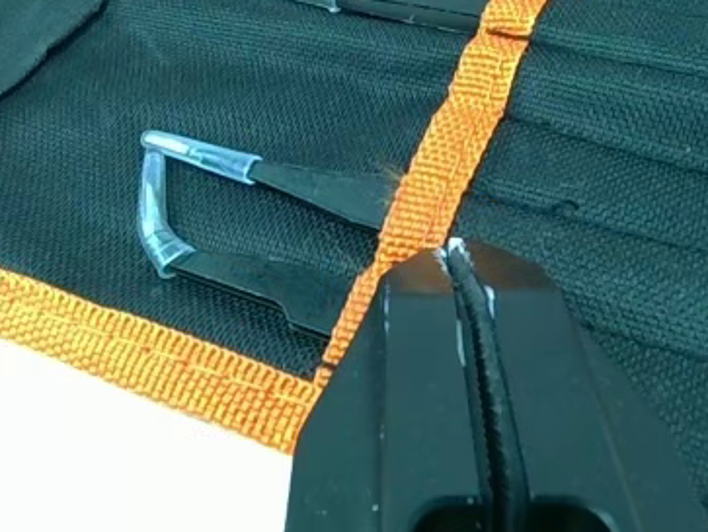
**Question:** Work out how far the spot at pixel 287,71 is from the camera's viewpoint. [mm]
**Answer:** 144 mm

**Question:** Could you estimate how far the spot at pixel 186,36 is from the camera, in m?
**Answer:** 0.155 m

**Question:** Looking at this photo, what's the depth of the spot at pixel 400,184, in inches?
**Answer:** 4.7 in

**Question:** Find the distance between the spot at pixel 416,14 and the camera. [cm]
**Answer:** 14.6 cm

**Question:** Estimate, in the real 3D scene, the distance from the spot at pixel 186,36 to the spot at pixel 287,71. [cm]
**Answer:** 2.6 cm

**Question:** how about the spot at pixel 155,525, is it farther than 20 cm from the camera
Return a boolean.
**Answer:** False

